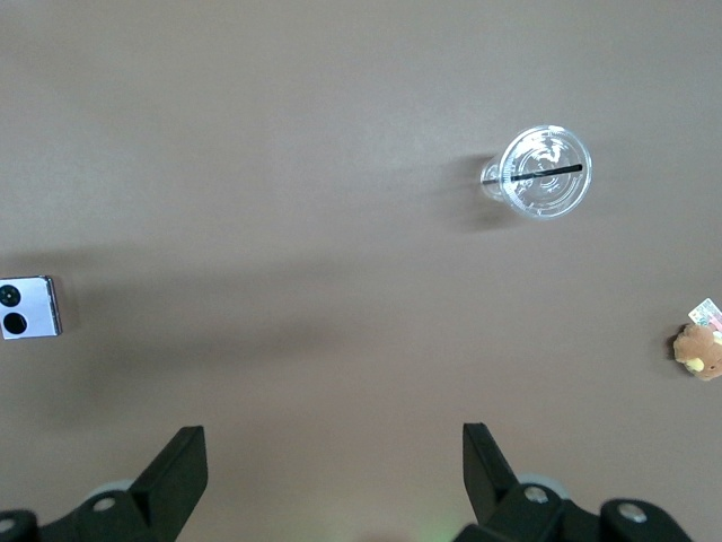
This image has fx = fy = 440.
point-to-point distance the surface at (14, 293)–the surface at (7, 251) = 6.1 cm
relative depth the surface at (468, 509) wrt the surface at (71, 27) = 12.4 cm
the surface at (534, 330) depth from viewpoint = 63.1 cm
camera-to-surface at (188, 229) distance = 60.3 cm
